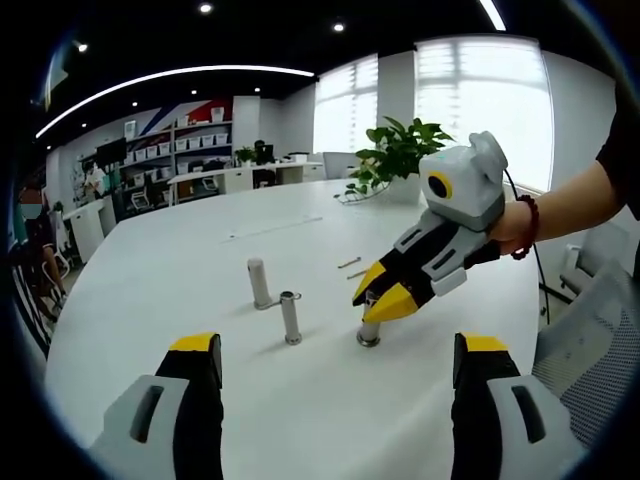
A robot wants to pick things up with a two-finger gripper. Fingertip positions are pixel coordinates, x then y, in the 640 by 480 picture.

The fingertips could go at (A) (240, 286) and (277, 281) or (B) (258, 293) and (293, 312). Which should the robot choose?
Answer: A

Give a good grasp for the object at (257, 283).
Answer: [[242, 286], [274, 280]]

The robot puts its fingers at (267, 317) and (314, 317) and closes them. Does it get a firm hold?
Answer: Yes

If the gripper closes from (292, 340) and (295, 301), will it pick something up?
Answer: Yes

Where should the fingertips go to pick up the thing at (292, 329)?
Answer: [[271, 317], [310, 319]]

